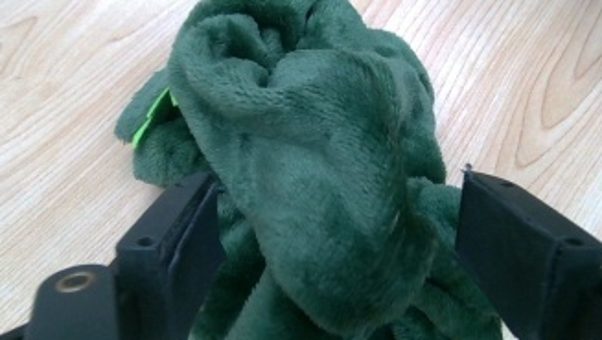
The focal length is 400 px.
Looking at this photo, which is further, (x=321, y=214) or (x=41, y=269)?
(x=41, y=269)

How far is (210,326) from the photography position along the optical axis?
0.128 metres

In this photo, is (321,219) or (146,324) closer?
(146,324)

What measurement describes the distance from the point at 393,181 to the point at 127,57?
0.609 ft

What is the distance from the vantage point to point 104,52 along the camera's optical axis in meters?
0.228

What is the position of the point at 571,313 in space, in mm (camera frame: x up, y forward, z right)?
(-26, 71, 48)

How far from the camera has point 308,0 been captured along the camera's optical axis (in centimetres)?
16.9

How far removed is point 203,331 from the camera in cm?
12.8

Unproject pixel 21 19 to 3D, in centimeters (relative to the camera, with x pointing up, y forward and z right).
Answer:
(9.0, 23.5, -16.7)

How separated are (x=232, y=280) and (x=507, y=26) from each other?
0.215 m

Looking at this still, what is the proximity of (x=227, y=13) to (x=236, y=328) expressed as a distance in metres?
0.113

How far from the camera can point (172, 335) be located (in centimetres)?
7.2

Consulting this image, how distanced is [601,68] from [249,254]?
8.92 inches

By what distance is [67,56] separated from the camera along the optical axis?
227 mm

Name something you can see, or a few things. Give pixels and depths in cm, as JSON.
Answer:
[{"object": "cloth", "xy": [312, 140], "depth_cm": 11.4}]

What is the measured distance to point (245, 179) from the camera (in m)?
0.128

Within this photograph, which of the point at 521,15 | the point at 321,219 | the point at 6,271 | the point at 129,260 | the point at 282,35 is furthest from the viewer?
the point at 521,15

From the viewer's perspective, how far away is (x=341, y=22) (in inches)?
6.65
